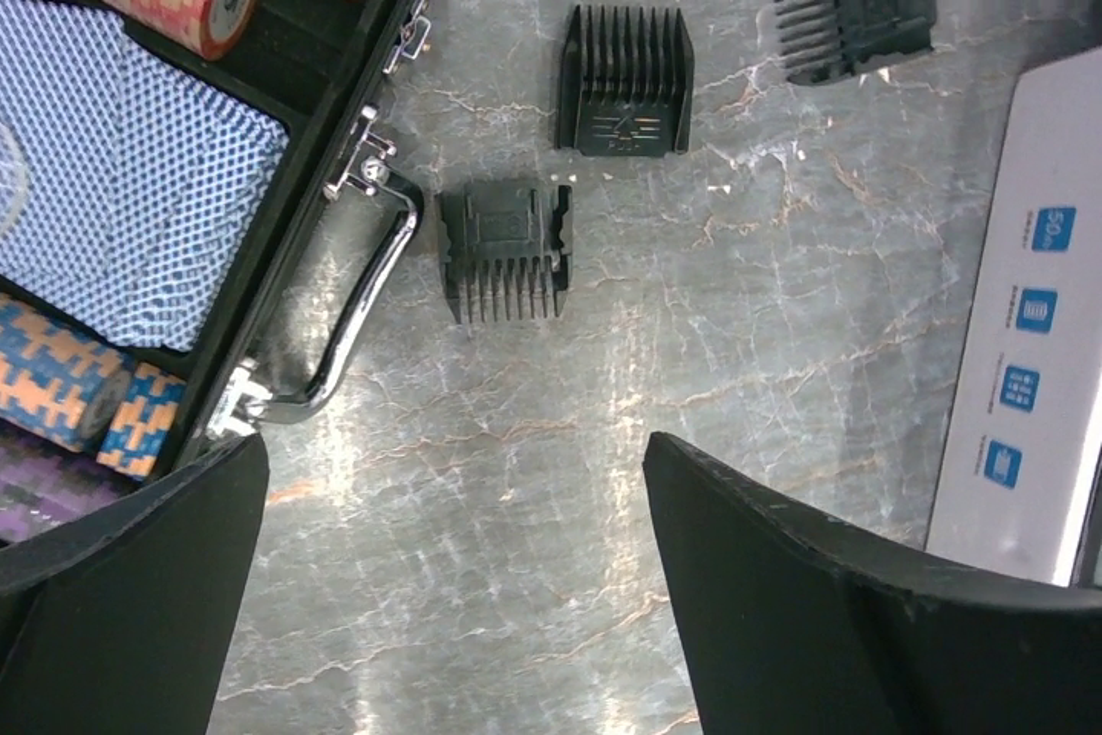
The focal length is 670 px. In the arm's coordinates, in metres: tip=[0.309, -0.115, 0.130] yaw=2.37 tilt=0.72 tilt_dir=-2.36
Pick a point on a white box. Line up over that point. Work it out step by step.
White box: pixel (1023, 447)
Spot straight below the gripper: (452, 367)
Gap right in the picture ≈ 0.210 m
Gap up in the picture ≈ -0.025 m
Picture right, in the arm's axes = (cos(yaw), sin(yaw)) = (cos(2.37), sin(2.37)) = (-0.717, 0.697)
Picture up, in the arm's axes = (-sin(yaw), cos(yaw)) = (-0.697, -0.717)
Move = gap right × picture right + gap up × picture up = 0.210 × (-0.717, 0.697) + (-0.025) × (-0.697, -0.717) = (-0.133, 0.164) m
Target = tip + move = (0.309, -0.115) + (-0.133, 0.164) = (0.176, 0.049) m
Length of the move = √((-0.133)² + 0.164²) = 0.211 m
Lined up to begin with (within 0.02 m)? 0.211 ≥ 0.02, so no
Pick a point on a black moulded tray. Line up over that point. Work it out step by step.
Black moulded tray: pixel (302, 68)
Spot straight below the gripper: (452, 367)
Gap right in the picture ≈ -0.053 m
Gap up in the picture ≈ 0.110 m
Picture right, in the arm's axes = (cos(yaw), sin(yaw)) = (cos(2.37), sin(2.37)) = (-0.717, 0.697)
Picture up, in the arm's axes = (-sin(yaw), cos(yaw)) = (-0.697, -0.717)
Move = gap right × picture right + gap up × picture up = -0.053 × (-0.717, 0.697) + 0.110 × (-0.697, -0.717) = (-0.039, -0.116) m
Target = tip + move = (0.309, -0.115) + (-0.039, -0.116) = (0.270, -0.231) m
Length of the move = √((-0.039)² + (-0.116)²) = 0.122 m
Lined up to begin with (within 0.02 m)? 0.122 ≥ 0.02, so no
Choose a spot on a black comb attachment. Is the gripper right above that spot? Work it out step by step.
Black comb attachment: pixel (626, 57)
Spot straight below the gripper: (452, 367)
Gap right in the picture ≈ 0.063 m
Gap up in the picture ≈ 0.116 m
Picture right, in the arm's axes = (cos(yaw), sin(yaw)) = (cos(2.37), sin(2.37)) = (-0.717, 0.697)
Picture up, in the arm's axes = (-sin(yaw), cos(yaw)) = (-0.697, -0.717)
Move = gap right × picture right + gap up × picture up = 0.063 × (-0.717, 0.697) + 0.116 × (-0.697, -0.717) = (-0.126, -0.039) m
Target = tip + move = (0.309, -0.115) + (-0.126, -0.039) = (0.183, -0.154) m
Length of the move = √((-0.126)² + (-0.039)²) = 0.132 m
Lined up (within 0.02 m)? 0.132 ≥ 0.02, so no
